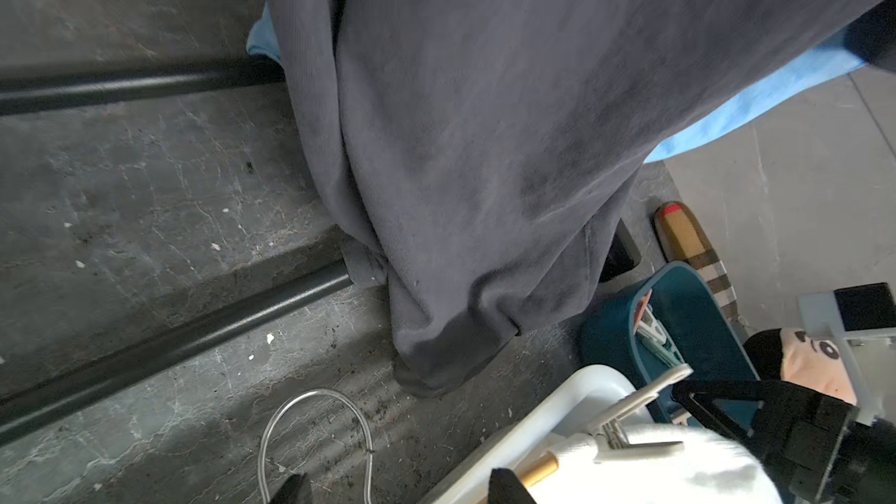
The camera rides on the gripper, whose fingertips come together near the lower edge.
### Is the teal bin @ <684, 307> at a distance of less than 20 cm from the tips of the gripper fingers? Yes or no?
no

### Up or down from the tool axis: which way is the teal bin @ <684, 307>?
down

